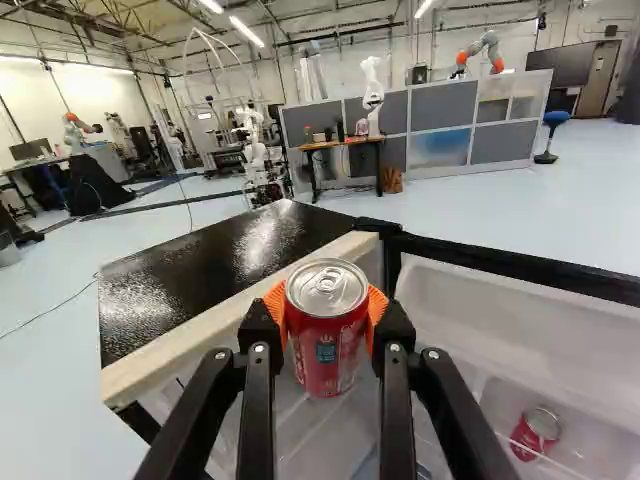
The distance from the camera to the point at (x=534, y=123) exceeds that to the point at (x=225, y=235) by 2.62 m.
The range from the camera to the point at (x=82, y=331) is 1.51 m.
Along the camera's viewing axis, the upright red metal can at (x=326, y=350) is 0.17 m out.
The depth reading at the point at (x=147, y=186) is 5.66 m.
